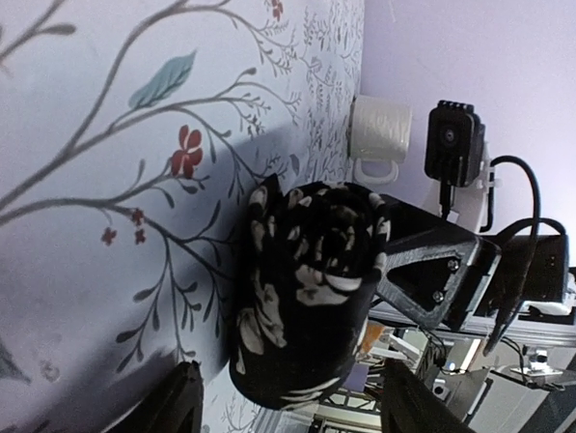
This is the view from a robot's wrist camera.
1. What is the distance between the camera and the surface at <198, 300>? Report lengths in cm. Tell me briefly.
In camera coordinates, the surface at <198, 300> has a depth of 10.4 centimeters.
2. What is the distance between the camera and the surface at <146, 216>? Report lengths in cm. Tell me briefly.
In camera coordinates, the surface at <146, 216> has a depth of 7.3 centimeters.
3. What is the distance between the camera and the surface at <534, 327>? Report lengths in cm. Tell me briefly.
In camera coordinates, the surface at <534, 327> has a depth of 62.9 centimeters.
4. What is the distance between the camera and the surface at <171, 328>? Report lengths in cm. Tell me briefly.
In camera coordinates, the surface at <171, 328> has a depth of 9.0 centimeters.
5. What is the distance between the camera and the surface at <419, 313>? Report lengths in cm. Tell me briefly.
In camera coordinates, the surface at <419, 313> has a depth of 17.9 centimeters.
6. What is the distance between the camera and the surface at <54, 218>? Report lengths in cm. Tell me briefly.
In camera coordinates, the surface at <54, 218> has a depth of 4.7 centimeters.
